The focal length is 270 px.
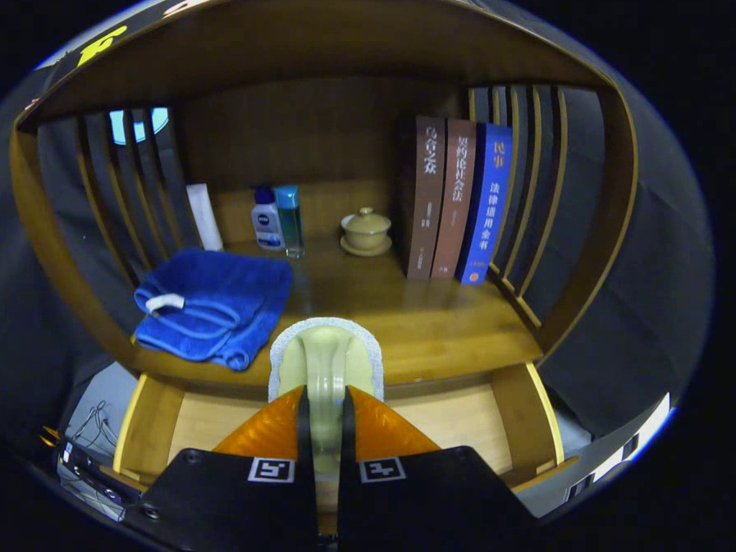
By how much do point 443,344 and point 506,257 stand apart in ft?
0.601

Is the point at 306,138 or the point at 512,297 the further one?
the point at 306,138

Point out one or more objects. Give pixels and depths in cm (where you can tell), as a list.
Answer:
- blue towel (212, 303): 26.1 cm
- countertop (437, 320): 33.7 cm
- pale green brush (326, 361)
- drawer (454, 422): 31.6 cm

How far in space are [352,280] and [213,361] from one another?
0.773 ft

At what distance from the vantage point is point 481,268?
15.16 inches

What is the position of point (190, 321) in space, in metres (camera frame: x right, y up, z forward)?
(-0.203, -0.060, 0.258)

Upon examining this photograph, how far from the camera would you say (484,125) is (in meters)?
0.253

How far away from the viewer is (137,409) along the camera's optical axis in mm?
196

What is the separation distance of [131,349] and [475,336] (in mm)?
440

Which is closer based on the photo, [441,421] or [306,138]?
[441,421]

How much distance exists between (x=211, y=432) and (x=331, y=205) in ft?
1.609

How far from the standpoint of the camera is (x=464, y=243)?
0.374m

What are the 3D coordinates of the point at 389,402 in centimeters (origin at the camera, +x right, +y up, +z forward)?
(3.7, -20.7, 34.8)

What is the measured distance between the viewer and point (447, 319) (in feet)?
1.105

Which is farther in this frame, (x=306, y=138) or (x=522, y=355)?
(x=306, y=138)

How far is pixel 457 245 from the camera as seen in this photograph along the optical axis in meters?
0.379

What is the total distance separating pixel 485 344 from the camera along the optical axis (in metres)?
0.299

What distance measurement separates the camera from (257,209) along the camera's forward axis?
0.425 metres
